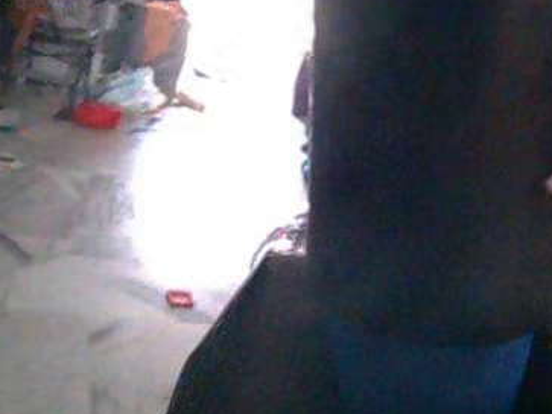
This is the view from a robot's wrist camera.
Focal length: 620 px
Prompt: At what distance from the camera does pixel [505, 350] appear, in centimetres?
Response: 6.0 cm

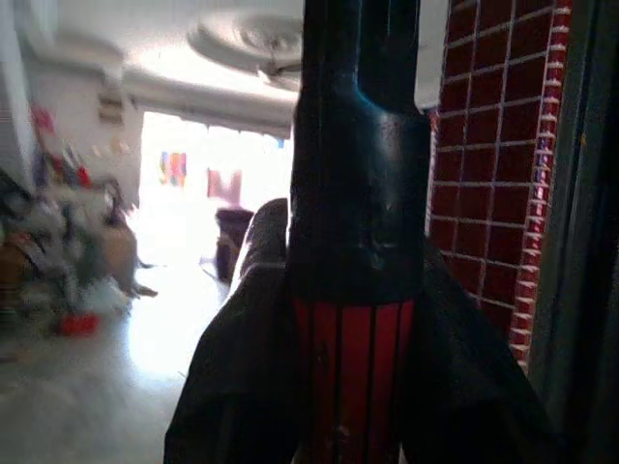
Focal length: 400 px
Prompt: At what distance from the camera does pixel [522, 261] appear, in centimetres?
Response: 48.4 cm

